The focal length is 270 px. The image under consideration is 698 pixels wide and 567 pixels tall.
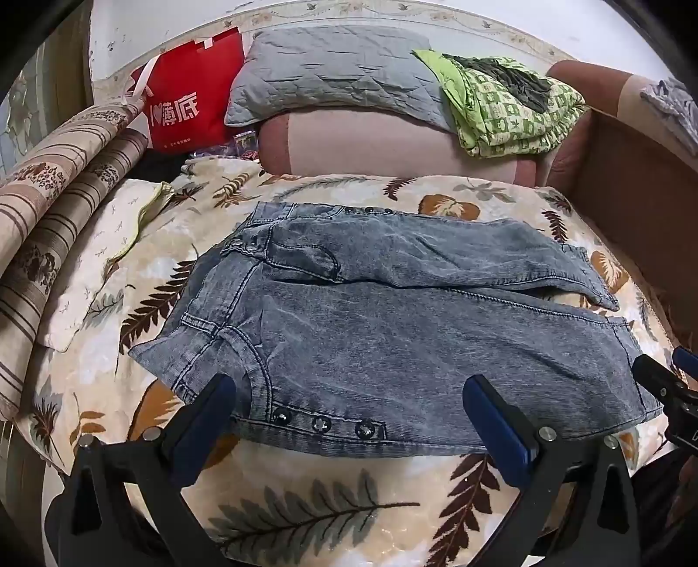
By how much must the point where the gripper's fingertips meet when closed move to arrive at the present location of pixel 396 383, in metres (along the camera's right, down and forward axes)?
(0.040, 0.034, 0.080)

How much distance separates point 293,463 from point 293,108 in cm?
73.5

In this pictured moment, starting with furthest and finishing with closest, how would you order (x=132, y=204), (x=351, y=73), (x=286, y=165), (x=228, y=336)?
(x=286, y=165) → (x=351, y=73) → (x=132, y=204) → (x=228, y=336)

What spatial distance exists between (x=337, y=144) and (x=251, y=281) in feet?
1.608

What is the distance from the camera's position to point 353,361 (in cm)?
22.4

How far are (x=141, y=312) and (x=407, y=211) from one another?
0.441 meters

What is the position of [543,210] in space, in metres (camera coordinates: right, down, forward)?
(0.474, -0.214, 0.493)

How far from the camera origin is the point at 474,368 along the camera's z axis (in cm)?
22.8

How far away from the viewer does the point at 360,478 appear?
16.6 cm

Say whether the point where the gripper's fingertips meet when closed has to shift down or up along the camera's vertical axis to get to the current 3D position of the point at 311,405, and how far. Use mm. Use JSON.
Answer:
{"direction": "down", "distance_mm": 46}

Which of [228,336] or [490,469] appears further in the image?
[228,336]

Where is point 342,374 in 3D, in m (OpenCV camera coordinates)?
(-0.004, 0.061, 0.214)

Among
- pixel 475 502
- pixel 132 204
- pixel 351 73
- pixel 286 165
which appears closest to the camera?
pixel 475 502

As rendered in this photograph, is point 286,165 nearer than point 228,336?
No

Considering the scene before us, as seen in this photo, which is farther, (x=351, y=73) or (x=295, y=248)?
(x=351, y=73)

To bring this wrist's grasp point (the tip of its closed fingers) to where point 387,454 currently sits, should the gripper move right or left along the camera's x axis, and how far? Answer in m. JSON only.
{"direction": "right", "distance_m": 0.030}

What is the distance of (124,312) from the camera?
0.771 feet

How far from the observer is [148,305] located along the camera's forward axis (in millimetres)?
267

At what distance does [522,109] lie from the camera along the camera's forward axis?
1.401 ft

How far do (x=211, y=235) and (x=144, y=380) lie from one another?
27.0 cm

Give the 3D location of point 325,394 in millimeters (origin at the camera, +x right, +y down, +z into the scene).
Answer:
(-17, 74, 198)

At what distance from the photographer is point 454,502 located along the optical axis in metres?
0.150

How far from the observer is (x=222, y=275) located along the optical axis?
278 mm

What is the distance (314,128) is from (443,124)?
0.326 metres

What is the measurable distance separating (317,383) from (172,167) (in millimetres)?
734

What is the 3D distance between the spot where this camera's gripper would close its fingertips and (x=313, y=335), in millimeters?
120

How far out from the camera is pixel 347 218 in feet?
1.125
